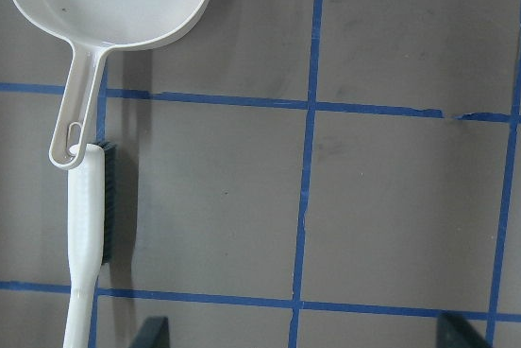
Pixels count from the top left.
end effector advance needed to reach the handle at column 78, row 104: 0.285 m.
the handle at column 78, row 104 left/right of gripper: Left.
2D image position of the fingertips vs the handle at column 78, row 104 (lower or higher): Lower.
